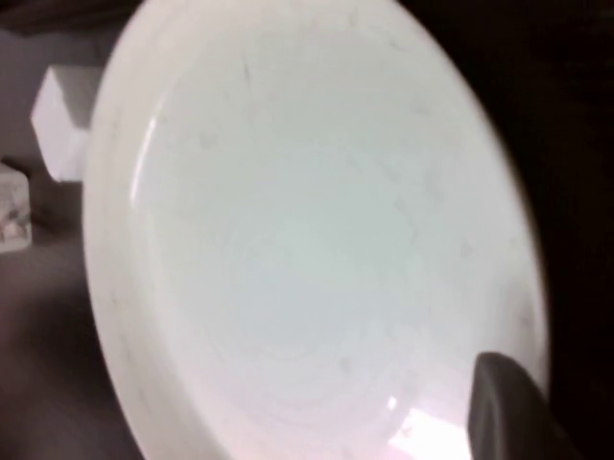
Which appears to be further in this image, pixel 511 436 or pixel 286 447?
pixel 286 447

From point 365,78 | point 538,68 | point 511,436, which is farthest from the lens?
point 365,78

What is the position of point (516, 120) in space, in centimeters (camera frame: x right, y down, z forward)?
(4.8, -2.8, 13.4)

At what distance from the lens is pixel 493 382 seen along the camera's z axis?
103 mm

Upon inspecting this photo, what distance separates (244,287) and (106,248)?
2.80 inches

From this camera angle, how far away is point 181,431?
0.226 m

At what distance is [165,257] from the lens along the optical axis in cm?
23.1

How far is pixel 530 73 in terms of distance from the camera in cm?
13.2

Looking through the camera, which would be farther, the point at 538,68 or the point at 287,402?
the point at 287,402

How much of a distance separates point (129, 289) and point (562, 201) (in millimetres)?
171

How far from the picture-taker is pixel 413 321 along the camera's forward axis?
15.8 cm

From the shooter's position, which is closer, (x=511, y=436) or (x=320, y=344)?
(x=511, y=436)

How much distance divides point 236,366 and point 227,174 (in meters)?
0.071

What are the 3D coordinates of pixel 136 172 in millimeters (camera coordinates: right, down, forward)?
(-67, -28, 231)

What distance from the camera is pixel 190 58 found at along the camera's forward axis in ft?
0.652

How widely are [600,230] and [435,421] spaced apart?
6.6 cm

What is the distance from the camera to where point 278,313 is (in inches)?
7.66

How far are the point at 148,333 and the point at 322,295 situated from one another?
0.092 meters

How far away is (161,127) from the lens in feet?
0.713

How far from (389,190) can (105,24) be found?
0.159 metres

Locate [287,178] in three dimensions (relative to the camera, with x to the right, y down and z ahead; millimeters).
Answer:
(-6, -20, 185)

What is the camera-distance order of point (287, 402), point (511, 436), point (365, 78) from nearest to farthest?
point (511, 436) → point (365, 78) → point (287, 402)

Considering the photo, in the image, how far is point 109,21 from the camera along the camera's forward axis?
0.245 metres
